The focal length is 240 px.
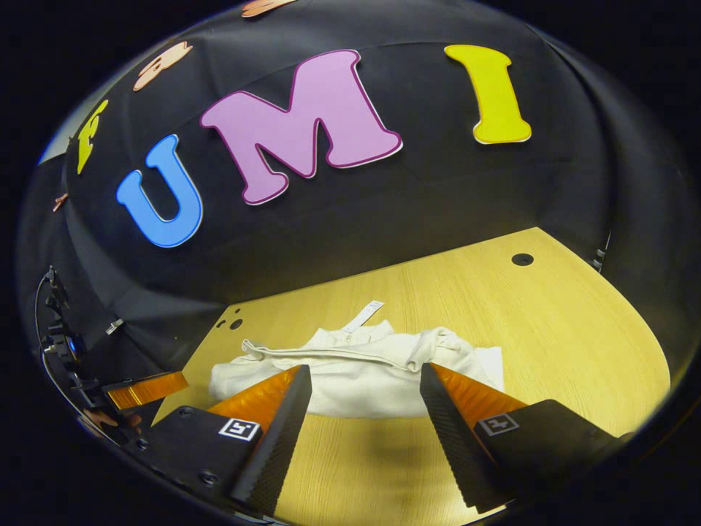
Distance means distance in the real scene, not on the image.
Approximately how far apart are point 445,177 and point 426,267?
0.893ft

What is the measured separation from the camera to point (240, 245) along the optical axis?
1.938 feet

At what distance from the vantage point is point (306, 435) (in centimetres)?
27.3

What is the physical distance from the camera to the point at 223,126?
1.204 ft

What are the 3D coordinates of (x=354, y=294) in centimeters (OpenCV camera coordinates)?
(1.0, 9.6, 62.1)

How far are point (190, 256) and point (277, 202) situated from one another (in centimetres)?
37.1

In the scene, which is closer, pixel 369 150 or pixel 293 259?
pixel 369 150

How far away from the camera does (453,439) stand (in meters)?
0.066

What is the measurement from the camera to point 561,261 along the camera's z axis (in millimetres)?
398

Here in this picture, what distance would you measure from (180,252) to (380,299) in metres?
0.623

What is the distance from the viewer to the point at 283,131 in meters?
0.391

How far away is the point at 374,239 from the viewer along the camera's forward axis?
60.0cm

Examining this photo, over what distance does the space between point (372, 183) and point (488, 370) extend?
459 millimetres

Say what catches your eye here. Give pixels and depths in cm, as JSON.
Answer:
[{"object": "table", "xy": [549, 321], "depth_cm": 29.1}]

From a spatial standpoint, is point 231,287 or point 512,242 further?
point 231,287

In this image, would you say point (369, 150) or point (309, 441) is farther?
point (369, 150)

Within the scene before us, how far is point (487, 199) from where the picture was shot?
1.674ft

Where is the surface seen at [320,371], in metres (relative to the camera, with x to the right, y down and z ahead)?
(-0.060, 0.232, 0.402)
